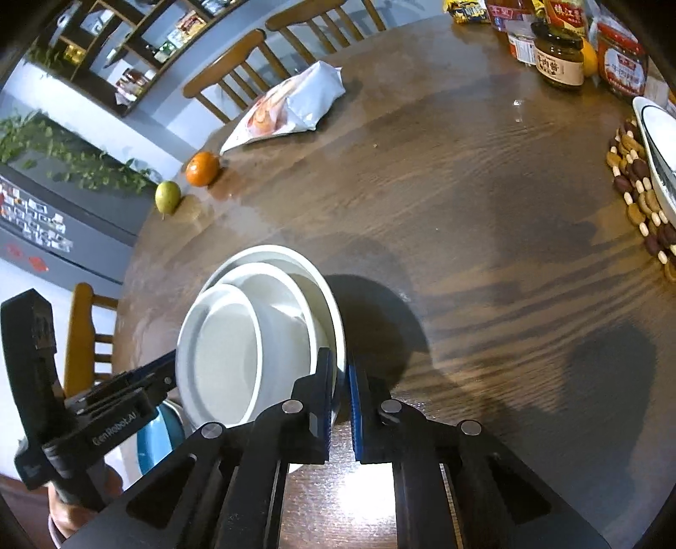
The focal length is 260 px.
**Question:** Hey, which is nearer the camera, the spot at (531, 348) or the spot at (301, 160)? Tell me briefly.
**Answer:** the spot at (531, 348)

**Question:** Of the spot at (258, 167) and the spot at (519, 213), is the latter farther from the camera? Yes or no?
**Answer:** no

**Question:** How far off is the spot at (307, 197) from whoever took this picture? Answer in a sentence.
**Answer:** It's about 9.4 in away.

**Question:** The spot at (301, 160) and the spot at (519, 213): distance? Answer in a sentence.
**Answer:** I get 9.0 in.

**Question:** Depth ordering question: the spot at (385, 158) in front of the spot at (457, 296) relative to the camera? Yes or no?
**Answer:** no

